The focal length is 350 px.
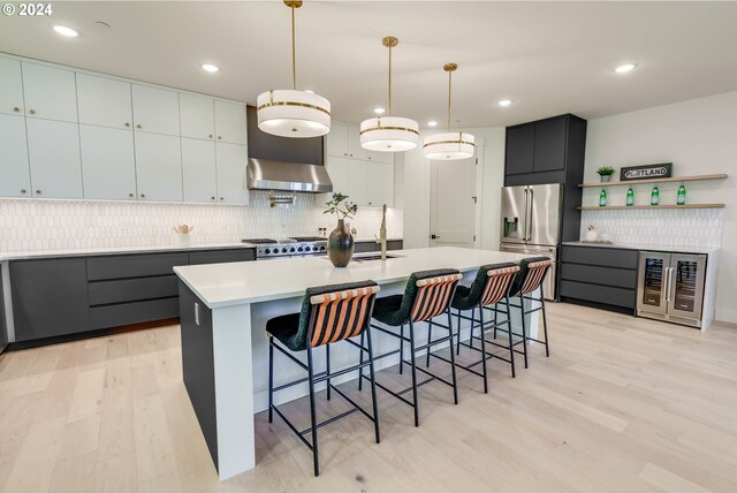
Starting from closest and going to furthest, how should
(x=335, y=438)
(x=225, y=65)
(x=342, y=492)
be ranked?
(x=342, y=492)
(x=335, y=438)
(x=225, y=65)

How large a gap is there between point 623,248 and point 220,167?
5.12m

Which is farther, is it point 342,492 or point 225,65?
point 225,65

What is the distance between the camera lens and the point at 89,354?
3.14 metres

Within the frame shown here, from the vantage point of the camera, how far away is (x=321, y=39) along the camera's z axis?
2.86 meters

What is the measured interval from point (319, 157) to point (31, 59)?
10.2ft

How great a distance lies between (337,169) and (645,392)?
430cm

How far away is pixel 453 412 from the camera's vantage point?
2252 mm

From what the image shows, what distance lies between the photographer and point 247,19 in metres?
2.54

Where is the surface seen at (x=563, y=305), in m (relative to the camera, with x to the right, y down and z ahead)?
(2.74, 0.83, 4.91)

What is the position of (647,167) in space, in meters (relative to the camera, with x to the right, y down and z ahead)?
(3.64, -1.03, 4.56)

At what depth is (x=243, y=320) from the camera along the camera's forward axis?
167cm

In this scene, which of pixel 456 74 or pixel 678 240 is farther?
pixel 678 240

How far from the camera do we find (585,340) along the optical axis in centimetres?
356

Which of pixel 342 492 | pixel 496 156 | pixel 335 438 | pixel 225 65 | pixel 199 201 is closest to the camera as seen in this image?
pixel 342 492

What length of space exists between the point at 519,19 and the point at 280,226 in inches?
146

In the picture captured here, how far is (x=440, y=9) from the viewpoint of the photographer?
7.99ft

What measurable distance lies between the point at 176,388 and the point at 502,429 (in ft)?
7.29

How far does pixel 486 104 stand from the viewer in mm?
4453

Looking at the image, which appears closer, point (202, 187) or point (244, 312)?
point (244, 312)

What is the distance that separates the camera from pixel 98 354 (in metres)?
3.15

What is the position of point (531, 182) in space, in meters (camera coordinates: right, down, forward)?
(2.47, -0.97, 5.31)

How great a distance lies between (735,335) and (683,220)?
1.47 m
